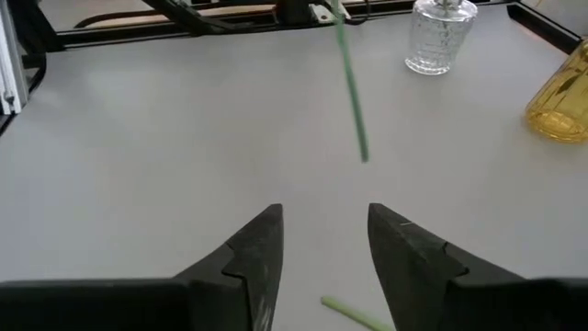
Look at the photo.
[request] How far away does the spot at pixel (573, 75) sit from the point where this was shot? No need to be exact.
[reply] 28 centimeters.
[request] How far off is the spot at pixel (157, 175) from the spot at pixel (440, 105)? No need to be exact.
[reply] 32 centimeters.
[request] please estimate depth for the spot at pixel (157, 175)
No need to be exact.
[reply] 29 centimeters.
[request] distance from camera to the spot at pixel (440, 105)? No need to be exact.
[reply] 35 centimeters.
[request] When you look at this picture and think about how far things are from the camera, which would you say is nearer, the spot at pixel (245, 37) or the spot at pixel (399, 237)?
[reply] The spot at pixel (399, 237).
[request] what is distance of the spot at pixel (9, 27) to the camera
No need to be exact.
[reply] 36 centimeters.
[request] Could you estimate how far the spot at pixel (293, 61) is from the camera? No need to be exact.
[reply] 42 centimeters.
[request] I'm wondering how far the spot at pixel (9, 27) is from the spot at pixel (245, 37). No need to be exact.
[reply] 29 centimeters.
